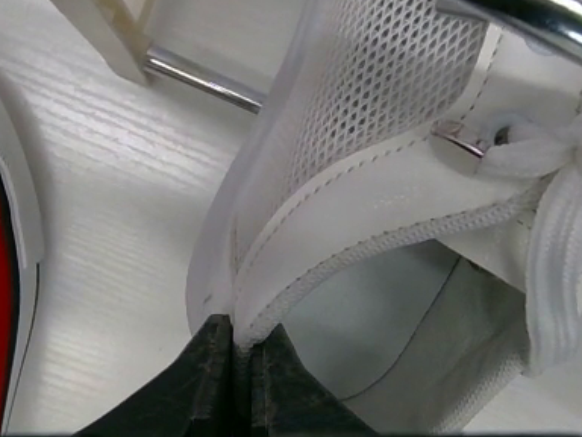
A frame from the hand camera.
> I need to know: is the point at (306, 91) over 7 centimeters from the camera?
Yes
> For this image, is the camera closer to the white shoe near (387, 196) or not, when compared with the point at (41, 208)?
Yes
